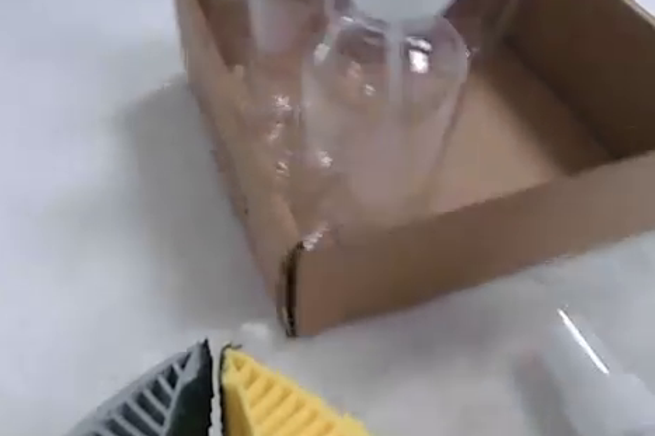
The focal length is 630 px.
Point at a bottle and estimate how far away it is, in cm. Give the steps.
Pixel: (386, 72)
Edge pixels: (305, 62), (463, 80)
Apparent size = sqrt((463 - 305)^2 + (80 - 62)^2) = 159 px
True size ≈ 4.1 cm
Distance = focal length * true size / apparent size = 630 * 4.1 / 159 = 16.2 cm
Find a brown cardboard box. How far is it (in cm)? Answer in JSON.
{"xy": [572, 154], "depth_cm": 26.4}
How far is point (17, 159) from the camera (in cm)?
28.4
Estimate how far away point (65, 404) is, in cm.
20.8
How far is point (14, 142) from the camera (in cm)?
29.2
